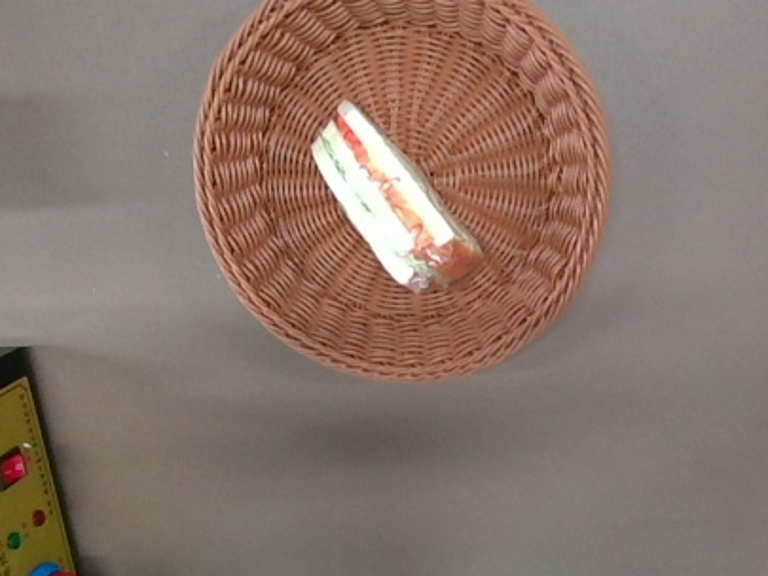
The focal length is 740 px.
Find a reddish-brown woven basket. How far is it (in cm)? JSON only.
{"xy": [463, 74], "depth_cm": 53.6}
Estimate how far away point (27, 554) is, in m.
0.599
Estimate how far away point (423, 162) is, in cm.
55.5
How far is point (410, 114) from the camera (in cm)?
54.5
